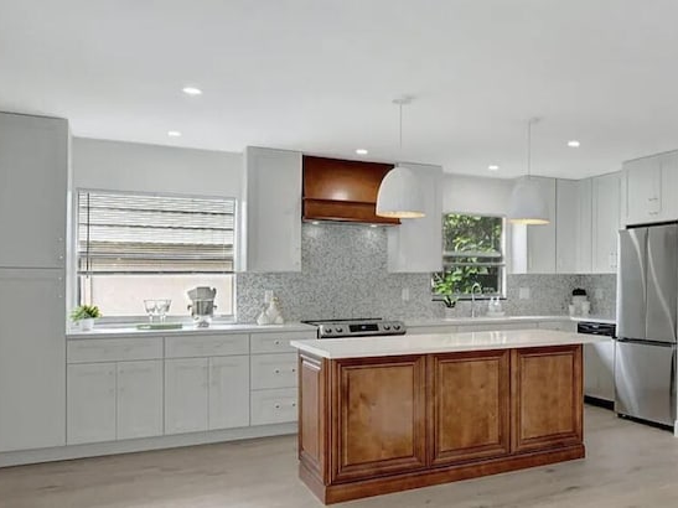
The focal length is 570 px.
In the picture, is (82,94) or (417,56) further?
(82,94)

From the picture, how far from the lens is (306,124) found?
4.40 m

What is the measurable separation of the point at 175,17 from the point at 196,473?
3.04 metres

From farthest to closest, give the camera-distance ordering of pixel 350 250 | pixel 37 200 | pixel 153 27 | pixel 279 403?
pixel 350 250 > pixel 279 403 > pixel 37 200 > pixel 153 27

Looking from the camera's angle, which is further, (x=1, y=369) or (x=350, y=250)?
(x=350, y=250)

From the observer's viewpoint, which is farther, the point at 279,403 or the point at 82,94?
the point at 279,403

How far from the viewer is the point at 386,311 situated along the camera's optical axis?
6.13 meters

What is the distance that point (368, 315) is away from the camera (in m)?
6.02

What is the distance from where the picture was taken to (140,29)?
8.84ft

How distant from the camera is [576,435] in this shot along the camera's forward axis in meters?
4.34

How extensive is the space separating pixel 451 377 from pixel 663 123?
8.30ft

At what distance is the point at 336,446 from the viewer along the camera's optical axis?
3.50m

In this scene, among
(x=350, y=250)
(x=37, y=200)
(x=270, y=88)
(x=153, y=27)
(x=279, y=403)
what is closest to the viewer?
(x=153, y=27)

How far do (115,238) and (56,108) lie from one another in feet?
4.71

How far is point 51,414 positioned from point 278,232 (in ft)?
7.76

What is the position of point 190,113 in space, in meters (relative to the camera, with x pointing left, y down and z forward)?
(1.07, -1.02, 4.12)

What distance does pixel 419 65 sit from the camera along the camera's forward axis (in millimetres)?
3132

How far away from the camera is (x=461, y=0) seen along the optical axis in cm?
239

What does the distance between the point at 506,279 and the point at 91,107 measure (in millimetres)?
4970

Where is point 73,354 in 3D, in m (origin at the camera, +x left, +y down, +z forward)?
(2.04, 0.78, 4.39)

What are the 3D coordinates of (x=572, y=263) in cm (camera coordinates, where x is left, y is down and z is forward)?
(-282, 11, 688)

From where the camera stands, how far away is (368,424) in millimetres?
3606

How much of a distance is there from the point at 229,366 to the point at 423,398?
188 centimetres
